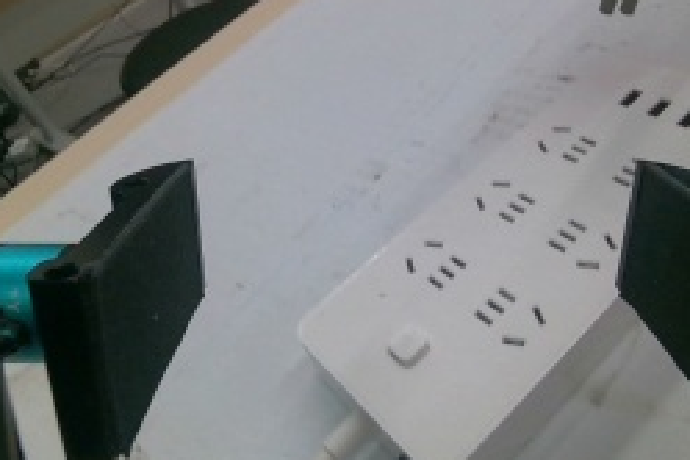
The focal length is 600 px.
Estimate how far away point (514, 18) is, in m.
0.405
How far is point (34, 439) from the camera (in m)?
0.274
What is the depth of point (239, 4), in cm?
109.3
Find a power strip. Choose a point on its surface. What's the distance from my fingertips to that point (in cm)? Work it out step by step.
Where the fingertips would meet: pixel (409, 231), depth ≈ 11.4 cm
Power strip: pixel (466, 331), depth ≈ 21.8 cm
Ahead = object depth - fingertip depth = 21.8 - 11.4 = 10.4 cm
Right of the fingertips ≈ 3.0 cm
Down from the fingertips ≈ 4.3 cm
Distance = √(ahead² + right² + down²) = √(10.4² + 3.0² + 4.3²) = 11.6 cm
